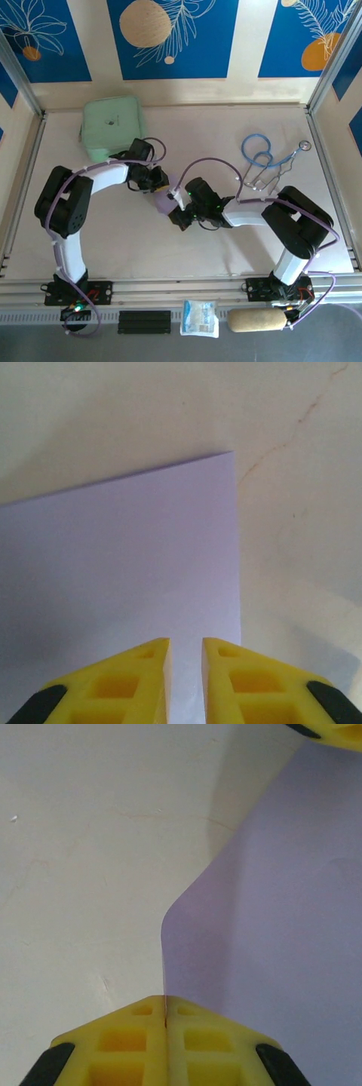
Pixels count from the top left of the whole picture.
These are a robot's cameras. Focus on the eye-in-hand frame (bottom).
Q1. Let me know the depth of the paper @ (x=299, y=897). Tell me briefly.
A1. 4.6 inches.

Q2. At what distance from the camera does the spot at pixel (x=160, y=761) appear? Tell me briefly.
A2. Maybe 6.2 inches.

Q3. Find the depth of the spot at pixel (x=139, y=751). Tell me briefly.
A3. 6.5 inches or so.

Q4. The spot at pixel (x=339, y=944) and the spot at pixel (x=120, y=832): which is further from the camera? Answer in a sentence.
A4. The more distant is the spot at pixel (x=120, y=832).

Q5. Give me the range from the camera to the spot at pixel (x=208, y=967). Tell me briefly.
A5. Roughly 4.7 inches from the viewpoint.

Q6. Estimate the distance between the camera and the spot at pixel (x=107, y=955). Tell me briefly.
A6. Depth: 5.3 inches.

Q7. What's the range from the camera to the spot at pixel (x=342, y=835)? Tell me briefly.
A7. Close to 4.7 inches.

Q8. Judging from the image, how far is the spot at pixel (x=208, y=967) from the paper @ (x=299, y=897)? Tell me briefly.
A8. Roughly 1.7 inches in a straight line.

